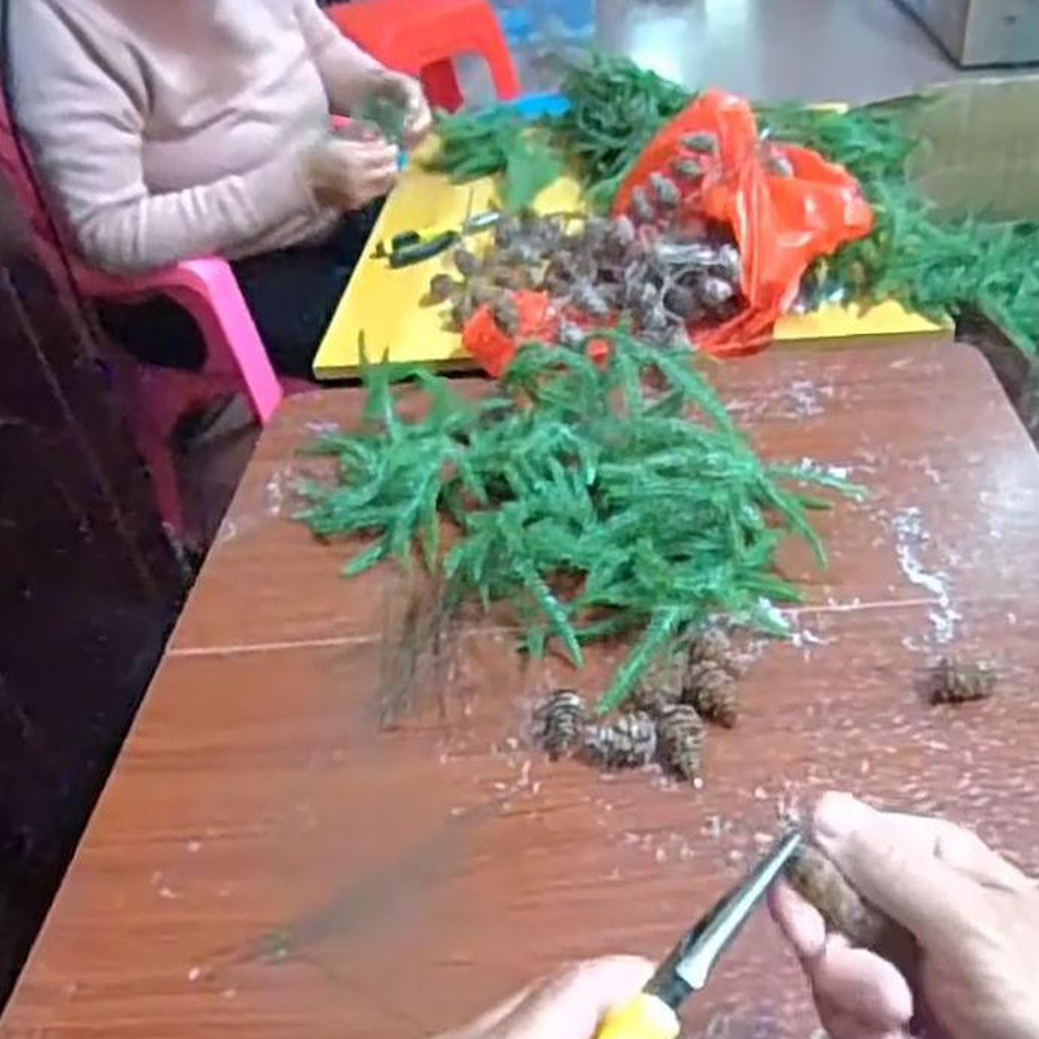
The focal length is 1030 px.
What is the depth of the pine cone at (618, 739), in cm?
54.9
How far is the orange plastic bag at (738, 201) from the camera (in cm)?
94.9
